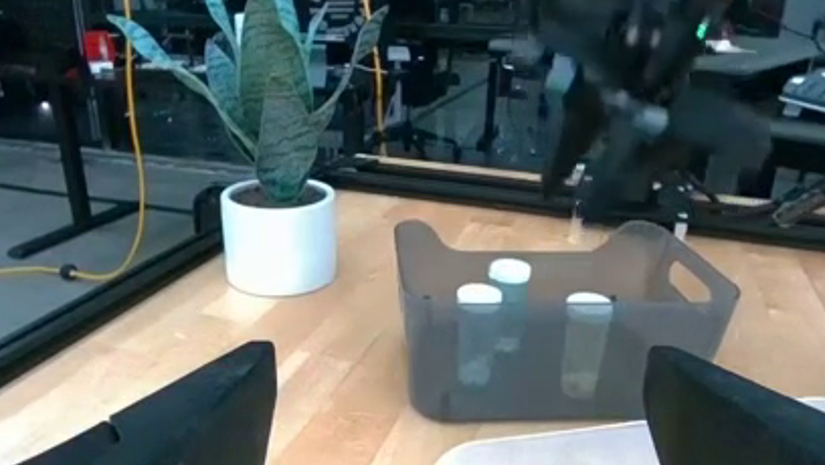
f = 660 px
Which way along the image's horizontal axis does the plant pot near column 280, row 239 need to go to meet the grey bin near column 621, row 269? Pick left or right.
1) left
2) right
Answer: 2
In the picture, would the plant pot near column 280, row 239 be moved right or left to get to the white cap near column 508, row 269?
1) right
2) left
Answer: 1
